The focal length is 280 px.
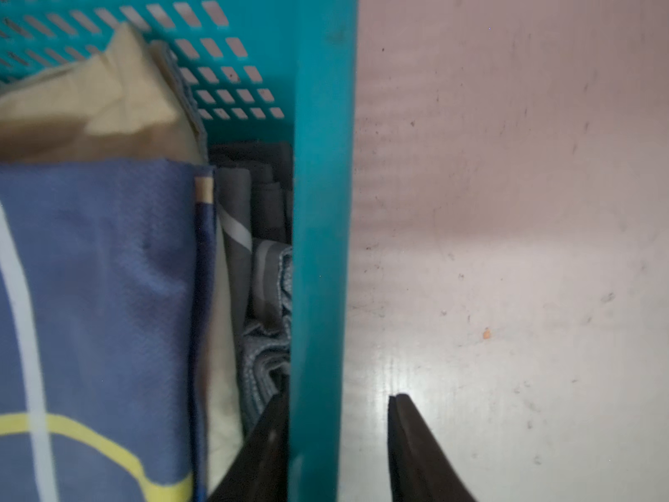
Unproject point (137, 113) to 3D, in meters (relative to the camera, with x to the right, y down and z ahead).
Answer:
(-0.072, -0.047, 0.106)

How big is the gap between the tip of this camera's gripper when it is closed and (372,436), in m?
0.108

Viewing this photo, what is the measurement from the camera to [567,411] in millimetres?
154

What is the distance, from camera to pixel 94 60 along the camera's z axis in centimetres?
10.9

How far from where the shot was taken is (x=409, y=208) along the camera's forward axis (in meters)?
0.161

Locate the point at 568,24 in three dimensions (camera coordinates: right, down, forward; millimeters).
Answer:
(119, -107, 136)

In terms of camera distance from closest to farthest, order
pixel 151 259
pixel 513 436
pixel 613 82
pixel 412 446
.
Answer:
pixel 412 446
pixel 151 259
pixel 613 82
pixel 513 436

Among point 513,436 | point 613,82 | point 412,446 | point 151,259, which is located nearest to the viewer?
point 412,446

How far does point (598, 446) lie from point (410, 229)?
158 mm

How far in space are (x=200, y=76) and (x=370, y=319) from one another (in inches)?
5.65

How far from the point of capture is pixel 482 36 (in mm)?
145

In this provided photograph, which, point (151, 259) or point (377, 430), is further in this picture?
point (377, 430)

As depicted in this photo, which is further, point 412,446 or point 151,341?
point 151,341

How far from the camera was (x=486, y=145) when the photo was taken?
0.491ft

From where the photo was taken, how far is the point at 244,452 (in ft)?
0.224

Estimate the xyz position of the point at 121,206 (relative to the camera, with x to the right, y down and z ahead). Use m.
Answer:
(-0.065, -0.013, 0.089)

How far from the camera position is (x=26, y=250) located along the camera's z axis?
0.100 metres

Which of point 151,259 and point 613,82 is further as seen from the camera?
point 613,82

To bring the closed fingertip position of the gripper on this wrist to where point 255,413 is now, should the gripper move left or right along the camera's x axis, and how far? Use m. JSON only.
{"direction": "left", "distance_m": 0.038}

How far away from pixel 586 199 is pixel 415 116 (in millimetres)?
99

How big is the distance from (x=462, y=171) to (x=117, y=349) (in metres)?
0.169

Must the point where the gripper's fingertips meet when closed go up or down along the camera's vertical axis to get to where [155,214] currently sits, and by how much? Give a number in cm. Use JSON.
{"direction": "up", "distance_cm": 6.1}

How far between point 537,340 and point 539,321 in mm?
10

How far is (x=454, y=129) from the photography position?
0.152m

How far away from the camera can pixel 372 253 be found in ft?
0.553

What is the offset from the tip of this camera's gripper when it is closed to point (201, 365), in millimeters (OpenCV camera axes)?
(-53, -12, 8)

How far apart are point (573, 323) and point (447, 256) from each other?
0.076 meters
